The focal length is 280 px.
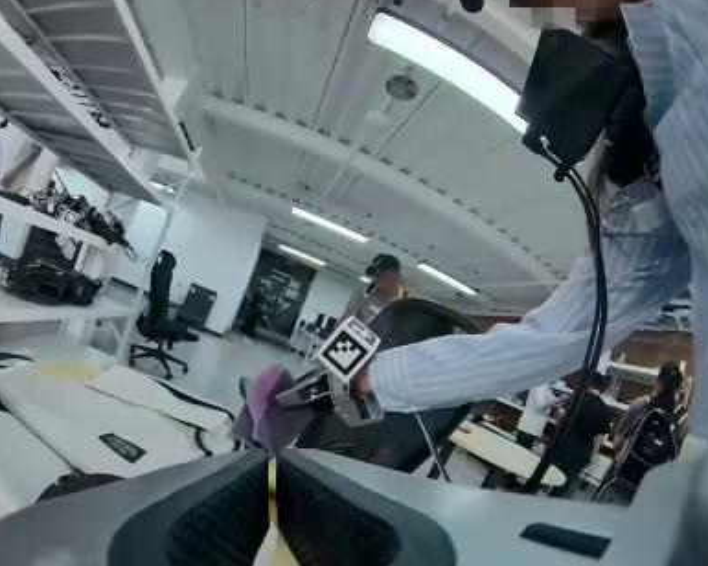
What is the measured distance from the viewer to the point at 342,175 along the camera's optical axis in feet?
11.517

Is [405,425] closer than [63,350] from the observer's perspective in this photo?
Yes

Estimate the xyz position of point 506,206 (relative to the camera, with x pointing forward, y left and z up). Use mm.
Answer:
(3091, -1704, 845)

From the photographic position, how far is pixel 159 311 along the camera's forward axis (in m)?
2.067

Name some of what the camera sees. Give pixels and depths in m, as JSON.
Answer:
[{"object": "backpack", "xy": [22, 436], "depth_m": 0.095}]

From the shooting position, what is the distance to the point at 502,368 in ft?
1.240

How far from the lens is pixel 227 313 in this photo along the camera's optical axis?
15.696 feet

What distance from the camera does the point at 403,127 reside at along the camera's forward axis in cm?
249.6

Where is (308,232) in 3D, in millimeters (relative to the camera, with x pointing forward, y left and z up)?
(4870, 777, 898)

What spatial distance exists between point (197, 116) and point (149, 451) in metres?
3.482

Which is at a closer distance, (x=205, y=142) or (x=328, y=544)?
(x=328, y=544)

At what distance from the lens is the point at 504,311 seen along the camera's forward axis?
17.000 feet

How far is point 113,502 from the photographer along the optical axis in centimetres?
3.8

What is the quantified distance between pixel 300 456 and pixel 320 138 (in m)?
3.172

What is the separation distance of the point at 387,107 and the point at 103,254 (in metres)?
2.463

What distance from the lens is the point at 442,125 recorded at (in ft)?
7.650

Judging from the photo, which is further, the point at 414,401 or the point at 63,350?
the point at 63,350

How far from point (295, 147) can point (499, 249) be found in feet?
9.135
